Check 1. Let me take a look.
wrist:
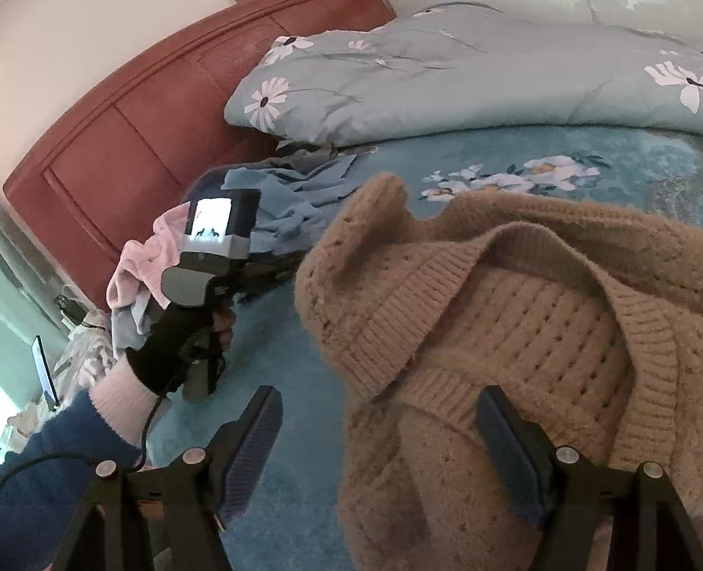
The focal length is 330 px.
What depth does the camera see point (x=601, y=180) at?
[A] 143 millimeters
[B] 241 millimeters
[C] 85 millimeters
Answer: B
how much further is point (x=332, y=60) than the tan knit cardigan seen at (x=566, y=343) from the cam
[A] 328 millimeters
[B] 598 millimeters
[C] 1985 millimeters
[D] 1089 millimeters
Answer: B
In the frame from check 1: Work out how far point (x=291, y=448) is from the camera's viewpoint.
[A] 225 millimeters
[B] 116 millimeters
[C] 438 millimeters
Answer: A
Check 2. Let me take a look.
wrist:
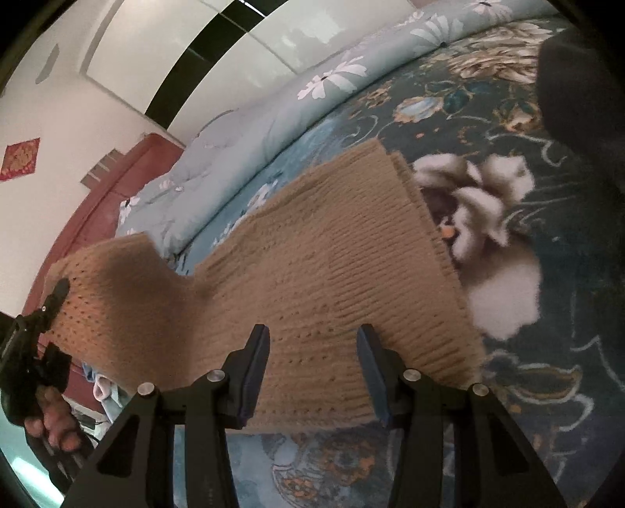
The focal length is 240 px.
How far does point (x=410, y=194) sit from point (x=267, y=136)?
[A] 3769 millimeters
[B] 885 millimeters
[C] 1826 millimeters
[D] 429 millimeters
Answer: D
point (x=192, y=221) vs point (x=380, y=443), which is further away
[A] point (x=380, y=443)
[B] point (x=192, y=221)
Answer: B
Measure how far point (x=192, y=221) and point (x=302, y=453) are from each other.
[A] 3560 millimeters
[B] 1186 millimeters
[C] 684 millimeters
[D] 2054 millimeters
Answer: C
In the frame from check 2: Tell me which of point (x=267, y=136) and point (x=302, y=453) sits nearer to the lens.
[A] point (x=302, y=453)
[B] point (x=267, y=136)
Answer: A
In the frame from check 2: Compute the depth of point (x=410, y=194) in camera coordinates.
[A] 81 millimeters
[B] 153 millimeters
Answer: B
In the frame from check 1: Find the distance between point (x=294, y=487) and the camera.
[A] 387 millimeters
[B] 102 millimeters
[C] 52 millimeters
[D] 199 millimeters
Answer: D
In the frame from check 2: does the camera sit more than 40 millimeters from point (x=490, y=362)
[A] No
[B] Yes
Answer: B
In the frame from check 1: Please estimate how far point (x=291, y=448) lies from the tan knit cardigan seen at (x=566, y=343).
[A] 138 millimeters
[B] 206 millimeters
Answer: B
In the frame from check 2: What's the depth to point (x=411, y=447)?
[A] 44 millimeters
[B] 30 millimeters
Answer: A
